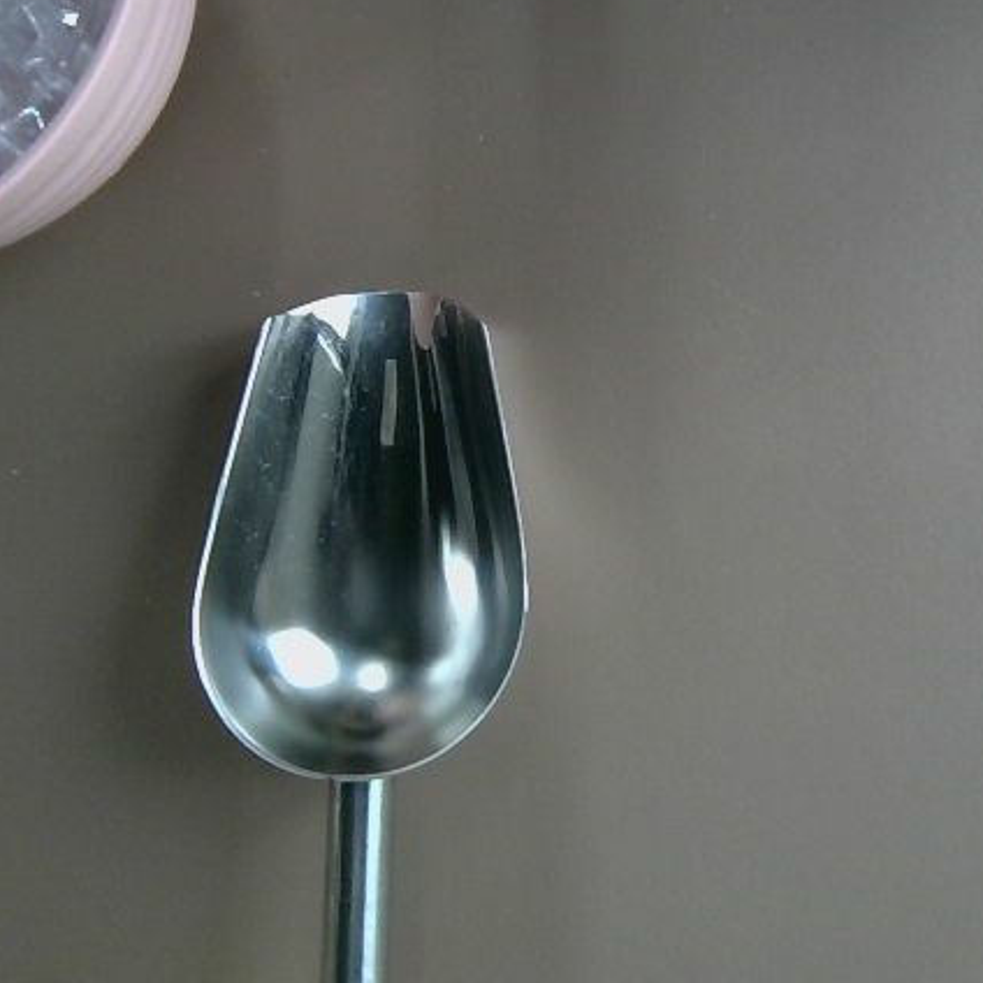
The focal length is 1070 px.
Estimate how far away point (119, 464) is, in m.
0.353
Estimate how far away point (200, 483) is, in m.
0.352
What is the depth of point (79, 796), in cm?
35.4
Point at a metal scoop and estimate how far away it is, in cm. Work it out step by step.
Location: (360, 599)
Opposite edges: (198, 596), (507, 668)
Size in pixels = √((507 - 198)² + (668 - 596)²) = 317 px
True size ≈ 9.4 cm
Distance from the camera = focal length × true size / size in pixels = 1070 × 9.4 / 317 = 31.7 cm
